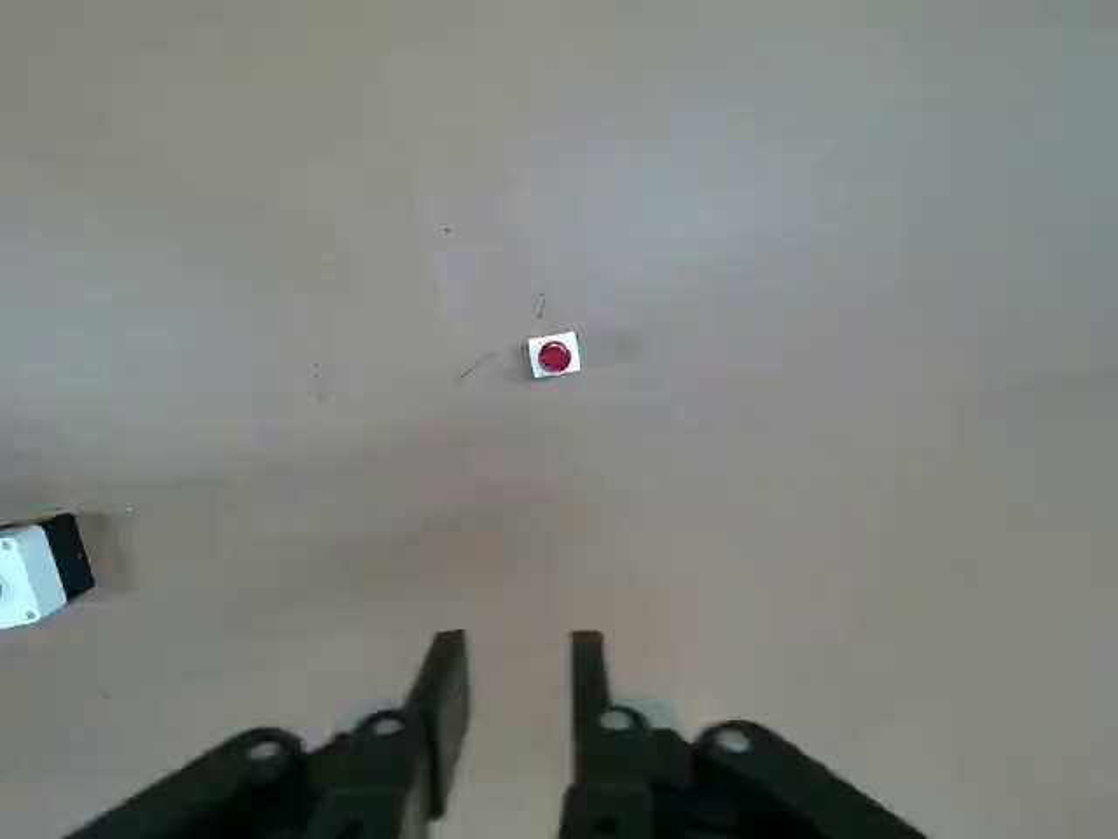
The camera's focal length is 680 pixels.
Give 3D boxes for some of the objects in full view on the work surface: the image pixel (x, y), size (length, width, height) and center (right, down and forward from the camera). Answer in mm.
1. white cube with red dot: [554, 355]; [38, 34, 74]; [-3, -49, 530] mm

